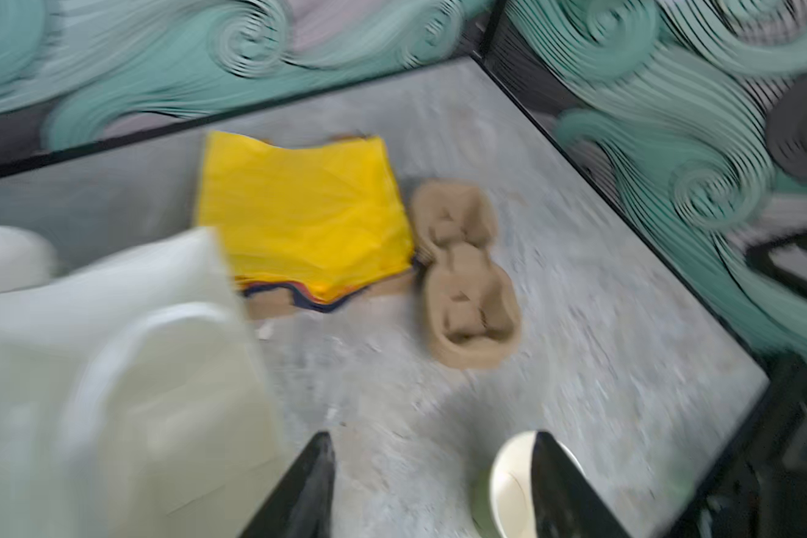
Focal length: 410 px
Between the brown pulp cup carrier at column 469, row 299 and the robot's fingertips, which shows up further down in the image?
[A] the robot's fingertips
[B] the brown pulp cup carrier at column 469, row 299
A
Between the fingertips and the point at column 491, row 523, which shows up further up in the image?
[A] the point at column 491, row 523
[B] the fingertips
B
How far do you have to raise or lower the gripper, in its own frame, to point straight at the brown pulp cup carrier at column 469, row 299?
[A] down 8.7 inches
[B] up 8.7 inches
A
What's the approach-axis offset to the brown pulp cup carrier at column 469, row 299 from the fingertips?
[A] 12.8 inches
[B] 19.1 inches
A
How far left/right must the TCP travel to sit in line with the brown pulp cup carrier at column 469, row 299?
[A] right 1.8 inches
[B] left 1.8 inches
A
